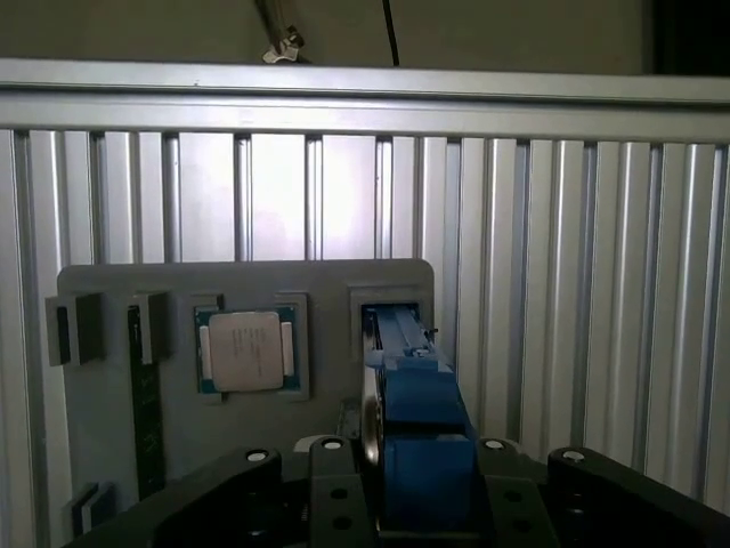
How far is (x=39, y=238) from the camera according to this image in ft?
0.804

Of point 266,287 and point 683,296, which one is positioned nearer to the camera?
point 266,287

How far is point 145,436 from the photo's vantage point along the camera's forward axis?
23.5cm

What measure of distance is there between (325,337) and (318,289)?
0.088 feet

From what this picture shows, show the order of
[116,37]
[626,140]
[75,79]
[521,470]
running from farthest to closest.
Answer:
[116,37]
[626,140]
[75,79]
[521,470]

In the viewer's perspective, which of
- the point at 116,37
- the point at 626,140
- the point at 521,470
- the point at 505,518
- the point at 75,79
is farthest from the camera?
the point at 116,37

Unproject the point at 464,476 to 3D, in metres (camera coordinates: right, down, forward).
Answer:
(0.024, 0.048, 0.109)

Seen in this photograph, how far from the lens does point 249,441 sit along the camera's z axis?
253 mm

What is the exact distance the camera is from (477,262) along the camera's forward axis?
10.23 inches

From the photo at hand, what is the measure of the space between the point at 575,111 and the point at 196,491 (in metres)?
0.266

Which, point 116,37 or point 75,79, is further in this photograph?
point 116,37

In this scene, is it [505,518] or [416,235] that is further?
[416,235]

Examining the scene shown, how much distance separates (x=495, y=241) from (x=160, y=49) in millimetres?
846

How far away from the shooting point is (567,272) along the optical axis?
26.4cm

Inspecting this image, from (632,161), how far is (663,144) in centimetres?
2.2

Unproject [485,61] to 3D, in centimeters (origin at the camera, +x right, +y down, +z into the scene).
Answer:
(21.9, -40.1, 82.2)

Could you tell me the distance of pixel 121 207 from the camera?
246mm

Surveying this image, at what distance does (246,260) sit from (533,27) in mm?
840

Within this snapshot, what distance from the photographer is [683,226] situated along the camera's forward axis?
266 mm

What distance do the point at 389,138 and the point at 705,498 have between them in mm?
296

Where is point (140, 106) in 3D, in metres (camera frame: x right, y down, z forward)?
(-0.121, -0.093, 0.240)

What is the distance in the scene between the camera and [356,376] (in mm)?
252

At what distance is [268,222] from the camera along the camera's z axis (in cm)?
25.0
